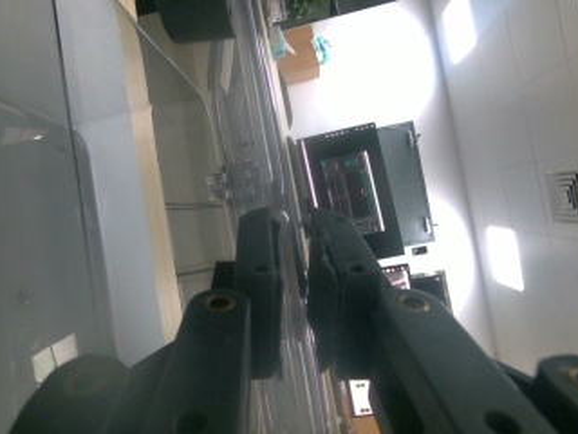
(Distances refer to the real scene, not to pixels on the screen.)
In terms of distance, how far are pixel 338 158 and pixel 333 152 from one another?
0.035 m

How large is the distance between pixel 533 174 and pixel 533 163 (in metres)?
0.085

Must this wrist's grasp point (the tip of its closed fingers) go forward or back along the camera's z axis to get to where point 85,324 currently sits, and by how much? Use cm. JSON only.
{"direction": "forward", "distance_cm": 13.3}

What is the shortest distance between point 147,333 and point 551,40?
330.3 centimetres

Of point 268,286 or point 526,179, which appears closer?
point 268,286

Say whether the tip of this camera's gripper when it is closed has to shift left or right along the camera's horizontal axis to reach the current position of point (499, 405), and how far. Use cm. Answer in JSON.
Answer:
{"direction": "right", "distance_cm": 2.6}

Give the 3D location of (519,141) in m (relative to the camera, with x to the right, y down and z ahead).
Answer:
(1.815, -0.595, 3.248)

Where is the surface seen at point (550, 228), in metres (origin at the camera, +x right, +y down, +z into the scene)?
(1.957, 0.088, 3.108)

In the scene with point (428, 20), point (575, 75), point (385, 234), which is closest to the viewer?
point (385, 234)

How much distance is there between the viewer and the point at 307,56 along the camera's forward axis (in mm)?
4156

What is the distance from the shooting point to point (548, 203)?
10.052 feet

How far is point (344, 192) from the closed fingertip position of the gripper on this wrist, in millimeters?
1685

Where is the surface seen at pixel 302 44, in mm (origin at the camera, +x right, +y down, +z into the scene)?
(135, -1823, 4156)

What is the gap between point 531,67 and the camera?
2.952 metres

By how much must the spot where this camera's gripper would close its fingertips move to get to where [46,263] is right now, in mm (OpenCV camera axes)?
(-143, 21, 107)

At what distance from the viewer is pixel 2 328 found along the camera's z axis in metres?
0.182

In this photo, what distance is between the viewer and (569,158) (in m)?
2.774

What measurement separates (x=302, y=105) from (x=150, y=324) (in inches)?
160.19

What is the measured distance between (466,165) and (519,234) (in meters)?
0.890

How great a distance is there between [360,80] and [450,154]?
1194 millimetres

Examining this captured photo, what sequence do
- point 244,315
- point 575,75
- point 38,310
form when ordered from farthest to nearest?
point 575,75
point 38,310
point 244,315

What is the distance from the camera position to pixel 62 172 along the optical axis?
9.86 inches

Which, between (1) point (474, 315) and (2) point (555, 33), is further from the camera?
(1) point (474, 315)

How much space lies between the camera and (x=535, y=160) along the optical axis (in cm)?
311.0

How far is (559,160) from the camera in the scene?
287.1 centimetres

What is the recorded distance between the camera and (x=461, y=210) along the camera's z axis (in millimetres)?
4137

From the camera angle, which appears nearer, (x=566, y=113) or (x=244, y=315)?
(x=244, y=315)
